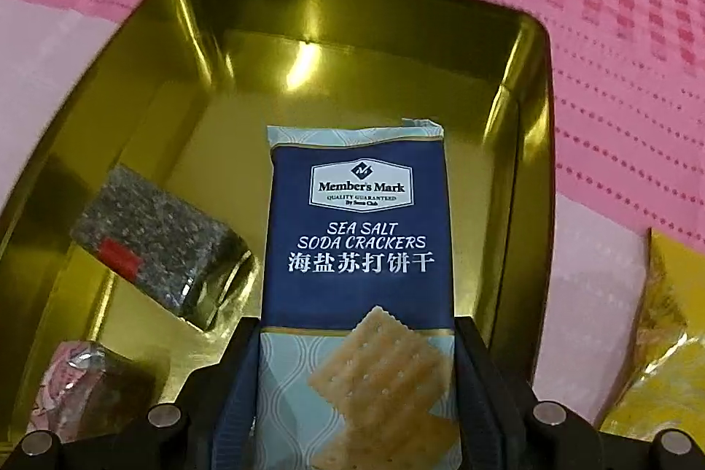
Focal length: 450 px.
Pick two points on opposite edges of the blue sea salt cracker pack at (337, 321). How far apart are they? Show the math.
Real span: about 4.9 cm
Opposite edges: (261, 325), (453, 315)
Span in the image = sqrt((453 - 261)^2 + (325 - 315)^2) = 192 px
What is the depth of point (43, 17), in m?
0.25
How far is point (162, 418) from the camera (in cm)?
7.5
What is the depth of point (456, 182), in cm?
18.4
